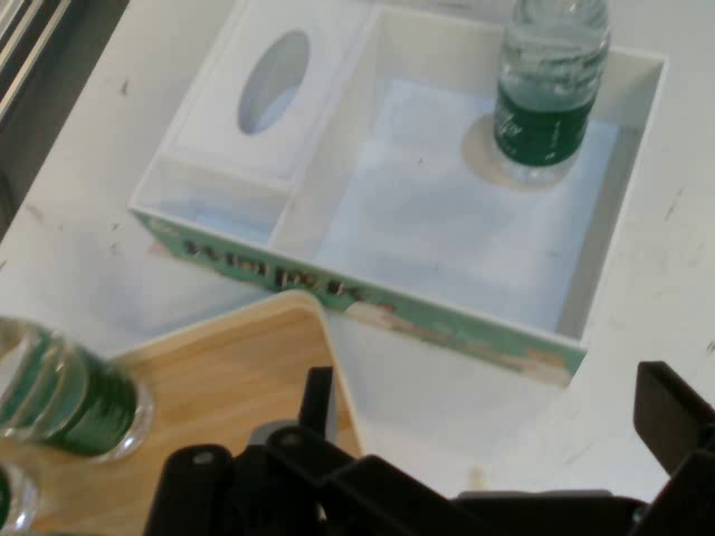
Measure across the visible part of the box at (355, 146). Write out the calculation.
True size ≈ 31.0 cm
Edge pixels: (185, 98), (617, 222)
Apparent size = √((617 − 185)² + (222 − 98)²) = 449 px
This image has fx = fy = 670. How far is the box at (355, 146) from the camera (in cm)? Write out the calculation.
Distance = focal length × true size ÷ apparent size = 670 × 31.0 ÷ 449 = 46.3 cm
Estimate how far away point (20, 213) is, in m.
0.566
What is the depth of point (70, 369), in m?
0.368
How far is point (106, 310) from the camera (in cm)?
51.5
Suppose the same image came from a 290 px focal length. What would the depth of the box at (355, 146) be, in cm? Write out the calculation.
Distance = focal length × true size ÷ apparent size = 290 × 31.0 ÷ 449 = 20.0 cm
